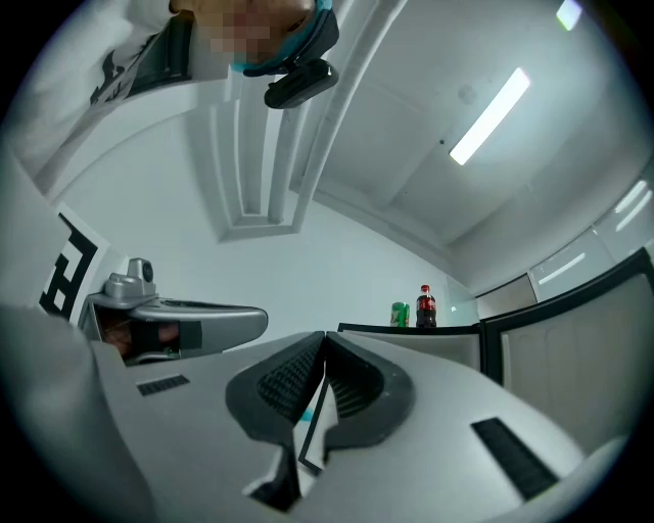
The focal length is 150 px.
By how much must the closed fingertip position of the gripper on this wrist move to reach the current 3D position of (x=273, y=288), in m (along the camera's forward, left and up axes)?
(0.910, 0.360, -0.160)

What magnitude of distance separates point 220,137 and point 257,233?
2.422ft

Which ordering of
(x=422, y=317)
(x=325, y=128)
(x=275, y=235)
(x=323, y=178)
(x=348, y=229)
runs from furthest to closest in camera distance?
(x=323, y=178), (x=348, y=229), (x=275, y=235), (x=325, y=128), (x=422, y=317)

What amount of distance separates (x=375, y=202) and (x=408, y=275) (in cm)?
117.7

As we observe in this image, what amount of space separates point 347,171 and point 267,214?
1.343m

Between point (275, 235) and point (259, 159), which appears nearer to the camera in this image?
point (259, 159)

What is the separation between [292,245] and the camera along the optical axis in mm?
1241

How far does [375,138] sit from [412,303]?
1914 millimetres

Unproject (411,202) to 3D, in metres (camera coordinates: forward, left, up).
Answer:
(2.080, -1.270, 0.825)

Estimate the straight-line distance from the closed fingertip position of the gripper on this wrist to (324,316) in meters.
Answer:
1.005

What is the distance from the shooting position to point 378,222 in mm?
2026

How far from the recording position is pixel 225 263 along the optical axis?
0.983 m

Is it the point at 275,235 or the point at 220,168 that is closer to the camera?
the point at 220,168

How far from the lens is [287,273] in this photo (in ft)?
3.631

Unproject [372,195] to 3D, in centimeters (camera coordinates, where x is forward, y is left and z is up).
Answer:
(215.4, -67.9, 92.3)

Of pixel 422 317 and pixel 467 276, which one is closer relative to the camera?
pixel 422 317

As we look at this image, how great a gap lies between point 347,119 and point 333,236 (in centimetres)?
142.7

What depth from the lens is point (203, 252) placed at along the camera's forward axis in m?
0.955

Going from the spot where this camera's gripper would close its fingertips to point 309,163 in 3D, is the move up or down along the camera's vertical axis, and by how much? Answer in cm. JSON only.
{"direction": "up", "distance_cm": 60.0}

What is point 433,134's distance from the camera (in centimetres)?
127.3

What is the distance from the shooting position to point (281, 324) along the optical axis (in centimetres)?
92.2

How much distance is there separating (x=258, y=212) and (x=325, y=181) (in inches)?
47.70

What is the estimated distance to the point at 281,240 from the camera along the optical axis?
4.037 feet

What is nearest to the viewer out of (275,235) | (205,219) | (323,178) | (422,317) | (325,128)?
(422,317)

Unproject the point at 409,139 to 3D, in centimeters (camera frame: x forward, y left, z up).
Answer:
(142.2, -96.8, 138.9)

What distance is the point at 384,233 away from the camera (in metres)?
1.937

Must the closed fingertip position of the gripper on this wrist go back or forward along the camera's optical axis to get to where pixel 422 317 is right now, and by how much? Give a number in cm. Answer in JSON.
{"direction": "forward", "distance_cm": 28.2}
